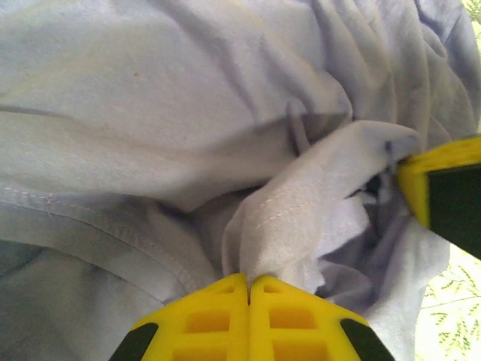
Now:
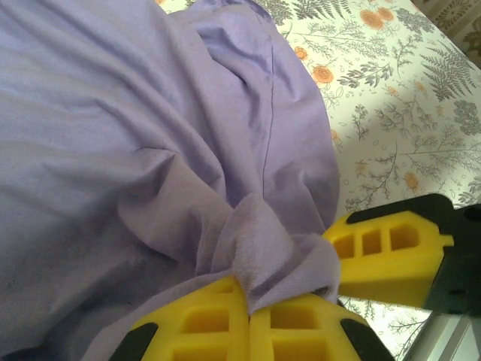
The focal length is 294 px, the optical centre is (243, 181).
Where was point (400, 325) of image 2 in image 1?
out of view
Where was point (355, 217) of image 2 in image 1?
moved
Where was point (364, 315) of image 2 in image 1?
[471, 332]
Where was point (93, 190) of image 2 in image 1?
[280, 85]
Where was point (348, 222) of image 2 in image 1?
moved
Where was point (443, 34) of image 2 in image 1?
out of view
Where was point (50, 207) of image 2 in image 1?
[238, 83]
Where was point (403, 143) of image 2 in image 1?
out of view
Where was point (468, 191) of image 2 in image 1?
out of view
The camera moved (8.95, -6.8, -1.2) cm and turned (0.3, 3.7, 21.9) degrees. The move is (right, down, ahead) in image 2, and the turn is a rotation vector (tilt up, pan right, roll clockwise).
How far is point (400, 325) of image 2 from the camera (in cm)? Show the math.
In image 1: out of view, so can't triangulate
Estimated depth ≈ 25.4 cm
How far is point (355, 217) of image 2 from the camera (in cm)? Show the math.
In image 1: it moved, so can't triangulate
Estimated depth ≈ 12.6 cm
